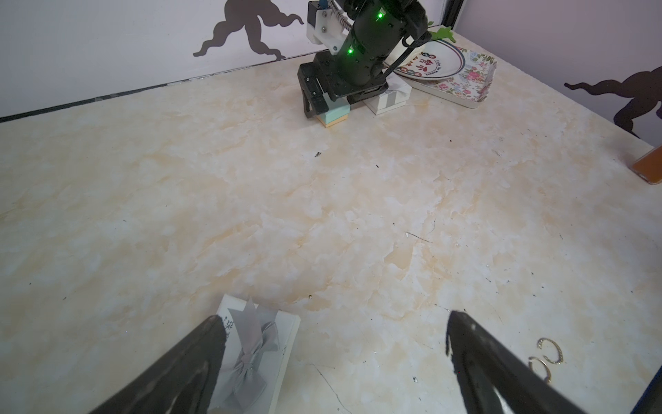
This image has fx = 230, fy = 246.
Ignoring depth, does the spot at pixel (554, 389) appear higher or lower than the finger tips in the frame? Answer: lower
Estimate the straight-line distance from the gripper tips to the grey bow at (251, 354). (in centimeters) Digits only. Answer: 13.7
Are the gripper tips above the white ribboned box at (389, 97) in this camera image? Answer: no
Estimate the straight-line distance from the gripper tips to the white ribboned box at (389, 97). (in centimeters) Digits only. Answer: 40.7
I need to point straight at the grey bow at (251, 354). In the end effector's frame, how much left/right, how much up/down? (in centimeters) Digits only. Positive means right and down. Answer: -6.8, 10.6
